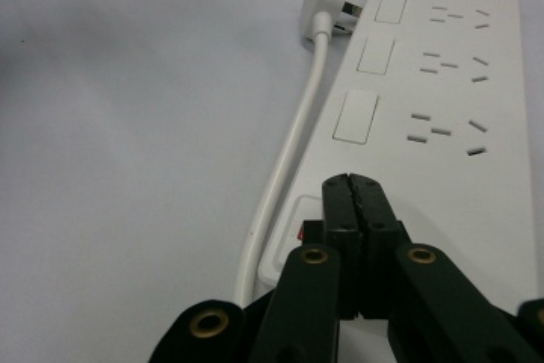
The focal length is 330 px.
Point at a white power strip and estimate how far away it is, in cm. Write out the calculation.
Pixel: (420, 127)
Opposite edges: (304, 155), (528, 155)
Size in pixels = 528 - 304 = 224 px
Real size ≈ 8.6 cm
Depth = focal length · real size / size in pixels = 330 · 8.6 / 224 = 12.7 cm
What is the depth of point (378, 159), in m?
0.13
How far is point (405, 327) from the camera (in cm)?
6.6
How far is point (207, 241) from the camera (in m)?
0.14
